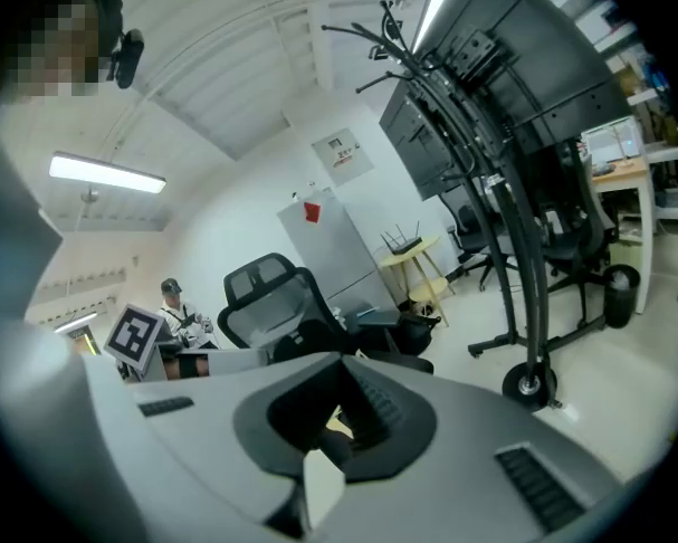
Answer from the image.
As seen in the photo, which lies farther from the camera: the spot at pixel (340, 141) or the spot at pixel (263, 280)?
The spot at pixel (340, 141)

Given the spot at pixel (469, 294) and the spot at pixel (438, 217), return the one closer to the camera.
The spot at pixel (469, 294)

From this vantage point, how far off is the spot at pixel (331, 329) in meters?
Approx. 0.88 m

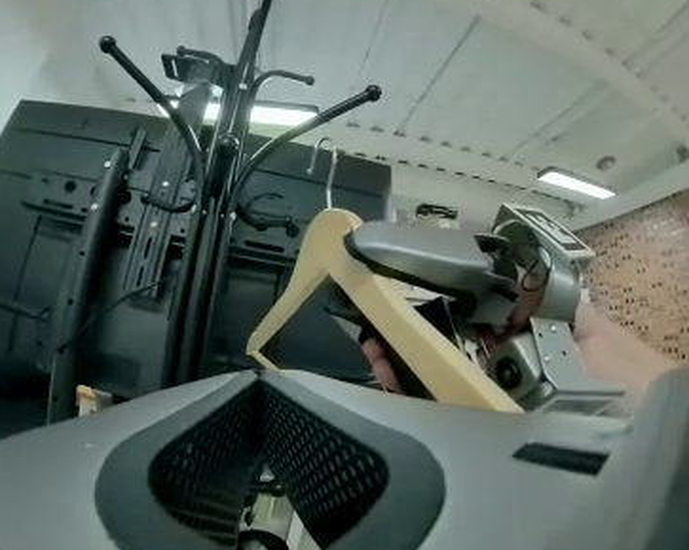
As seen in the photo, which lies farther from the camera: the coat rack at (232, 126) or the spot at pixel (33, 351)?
The spot at pixel (33, 351)

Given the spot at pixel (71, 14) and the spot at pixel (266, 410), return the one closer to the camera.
The spot at pixel (266, 410)

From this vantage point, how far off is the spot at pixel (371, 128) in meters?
Approx. 2.63 m

